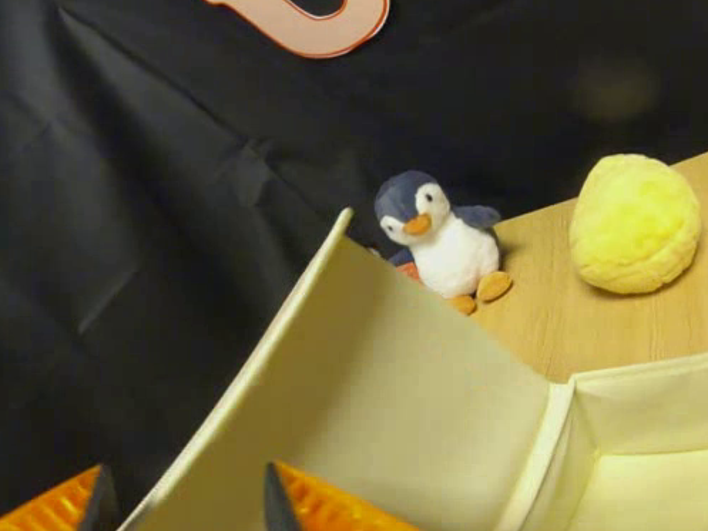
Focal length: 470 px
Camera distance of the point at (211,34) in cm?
83.1 centimetres
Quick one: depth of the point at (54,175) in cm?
78.3 centimetres
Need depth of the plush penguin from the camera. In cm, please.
62.4 centimetres
